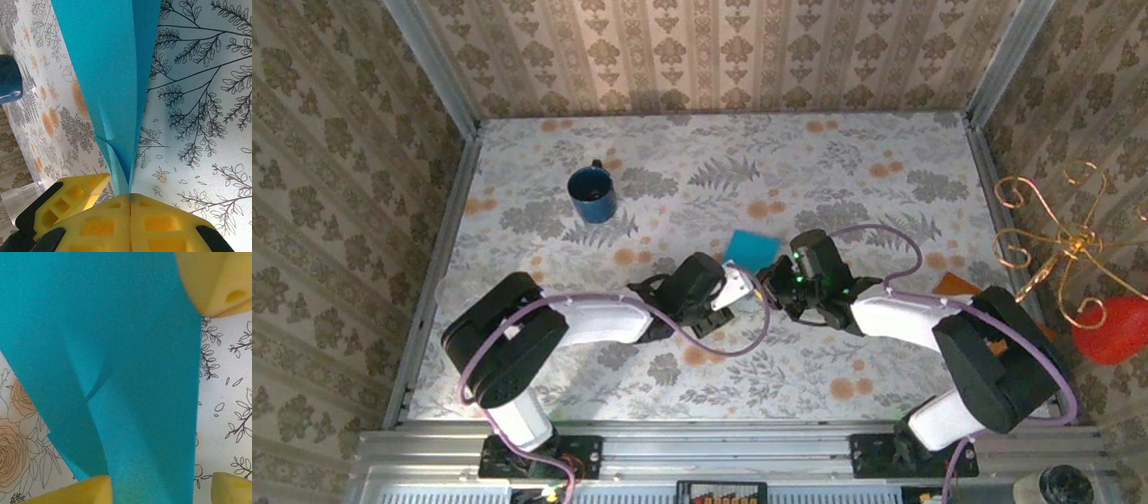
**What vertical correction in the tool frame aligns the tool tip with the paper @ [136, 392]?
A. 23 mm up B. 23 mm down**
A. 23 mm up

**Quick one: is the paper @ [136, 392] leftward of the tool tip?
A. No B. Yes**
B. Yes

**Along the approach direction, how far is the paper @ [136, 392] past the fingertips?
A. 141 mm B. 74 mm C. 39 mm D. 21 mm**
C. 39 mm

